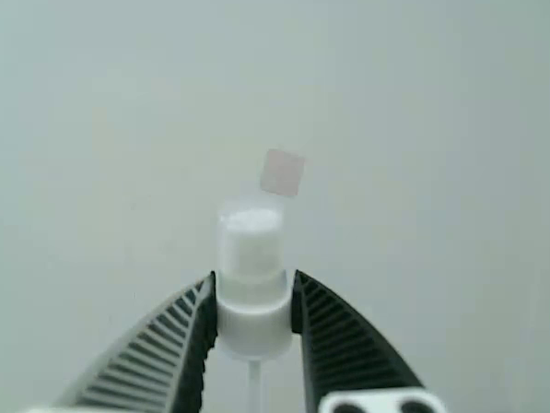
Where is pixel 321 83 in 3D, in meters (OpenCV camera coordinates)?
(0.065, -0.172, 0.587)

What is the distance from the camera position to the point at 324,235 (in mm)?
610

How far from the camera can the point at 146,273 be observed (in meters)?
0.523

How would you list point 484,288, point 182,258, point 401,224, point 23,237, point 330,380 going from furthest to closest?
point 484,288 → point 401,224 → point 182,258 → point 23,237 → point 330,380

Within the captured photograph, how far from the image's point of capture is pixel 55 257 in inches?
19.11

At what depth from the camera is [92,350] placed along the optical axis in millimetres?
504

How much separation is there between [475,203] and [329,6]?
39.6cm

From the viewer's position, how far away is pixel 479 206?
27.89 inches

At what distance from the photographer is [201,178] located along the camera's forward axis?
541 millimetres

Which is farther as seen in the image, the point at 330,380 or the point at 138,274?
the point at 138,274

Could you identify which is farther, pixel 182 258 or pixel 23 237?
pixel 182 258

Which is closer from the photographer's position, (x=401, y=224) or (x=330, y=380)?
(x=330, y=380)

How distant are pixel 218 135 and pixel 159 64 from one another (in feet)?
0.361

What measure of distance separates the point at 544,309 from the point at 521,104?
367mm

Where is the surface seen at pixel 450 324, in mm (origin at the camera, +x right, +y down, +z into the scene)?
(295, 199, 705)

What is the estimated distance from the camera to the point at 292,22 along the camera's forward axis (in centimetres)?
56.6

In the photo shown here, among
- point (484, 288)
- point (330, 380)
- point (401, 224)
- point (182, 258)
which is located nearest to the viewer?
point (330, 380)

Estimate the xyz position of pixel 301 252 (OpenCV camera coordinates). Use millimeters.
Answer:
(39, 66, 598)

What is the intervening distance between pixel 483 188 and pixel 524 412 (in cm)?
43.4

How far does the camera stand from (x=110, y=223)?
50.5 centimetres

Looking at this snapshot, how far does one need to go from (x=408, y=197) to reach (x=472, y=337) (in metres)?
0.283

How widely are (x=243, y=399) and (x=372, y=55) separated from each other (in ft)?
1.712

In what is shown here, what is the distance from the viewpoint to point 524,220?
0.748m
